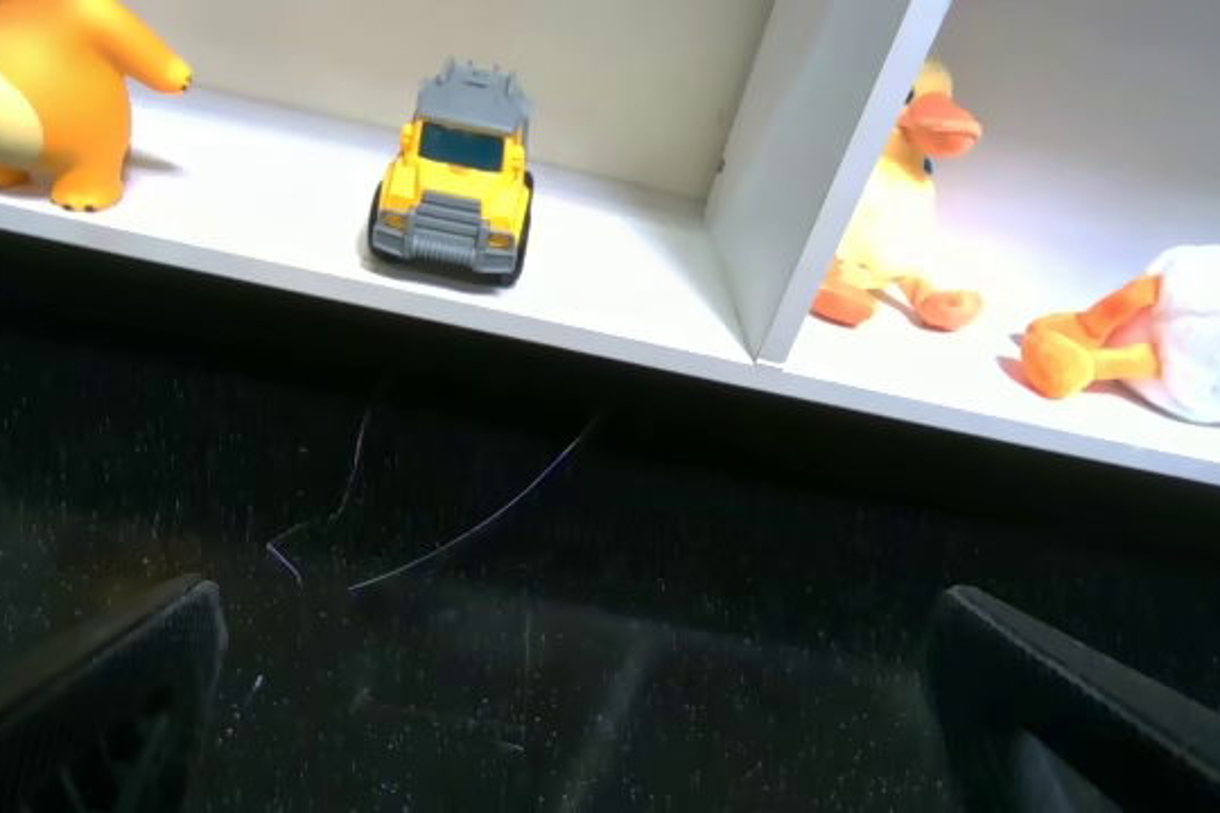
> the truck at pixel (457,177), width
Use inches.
2.1 inches
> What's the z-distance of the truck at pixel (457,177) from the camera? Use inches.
10.8 inches
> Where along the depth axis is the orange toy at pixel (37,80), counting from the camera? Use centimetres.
25.3 centimetres
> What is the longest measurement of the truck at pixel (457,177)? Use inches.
3.1 inches
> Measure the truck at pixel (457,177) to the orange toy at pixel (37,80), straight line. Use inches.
5.9 inches
